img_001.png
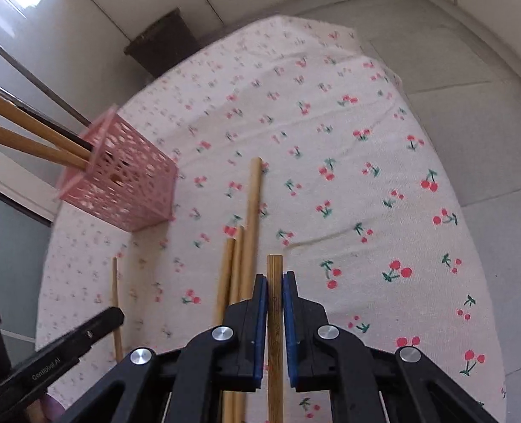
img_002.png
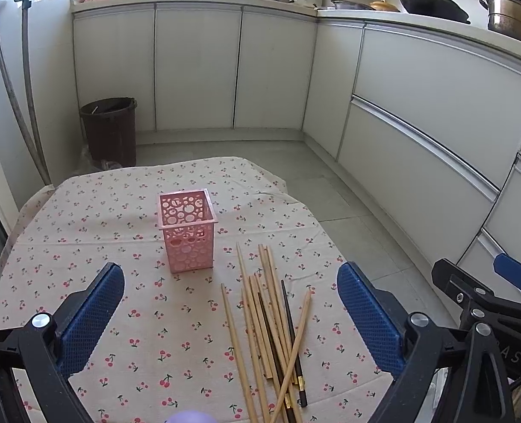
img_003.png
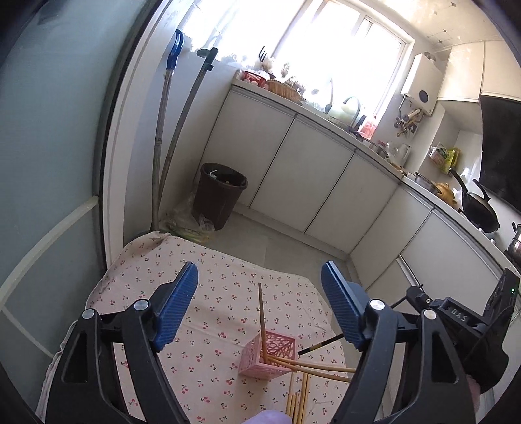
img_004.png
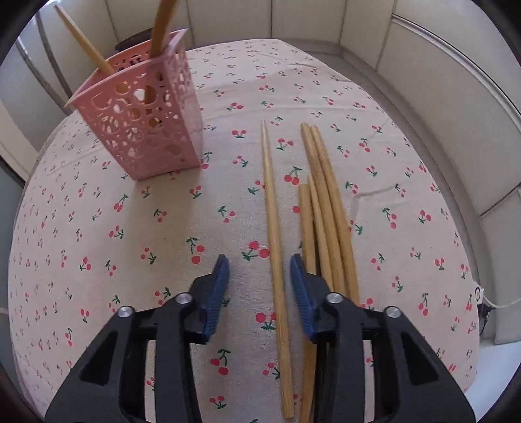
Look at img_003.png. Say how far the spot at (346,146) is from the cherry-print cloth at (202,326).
1114 millimetres
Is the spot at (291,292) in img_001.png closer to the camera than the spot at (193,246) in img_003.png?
yes
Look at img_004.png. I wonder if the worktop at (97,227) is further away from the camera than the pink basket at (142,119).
yes
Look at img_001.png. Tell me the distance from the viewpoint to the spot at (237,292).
177 millimetres
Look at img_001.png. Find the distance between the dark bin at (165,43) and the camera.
731 millimetres
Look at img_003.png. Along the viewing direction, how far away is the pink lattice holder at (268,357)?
300 millimetres
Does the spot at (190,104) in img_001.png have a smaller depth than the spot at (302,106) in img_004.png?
no
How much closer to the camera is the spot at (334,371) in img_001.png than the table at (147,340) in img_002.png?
222 millimetres
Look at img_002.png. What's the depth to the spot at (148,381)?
244 millimetres
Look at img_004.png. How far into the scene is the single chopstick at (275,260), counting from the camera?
122 millimetres
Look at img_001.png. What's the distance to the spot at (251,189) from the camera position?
207 millimetres
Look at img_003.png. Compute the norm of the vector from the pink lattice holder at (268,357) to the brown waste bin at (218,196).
769 millimetres
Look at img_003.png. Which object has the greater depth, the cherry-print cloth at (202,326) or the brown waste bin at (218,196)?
the brown waste bin
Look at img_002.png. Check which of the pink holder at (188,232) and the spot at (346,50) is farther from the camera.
the spot at (346,50)
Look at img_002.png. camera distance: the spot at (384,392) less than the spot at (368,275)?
yes
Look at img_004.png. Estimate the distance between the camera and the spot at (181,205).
145 millimetres
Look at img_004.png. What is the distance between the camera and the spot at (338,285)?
113 millimetres
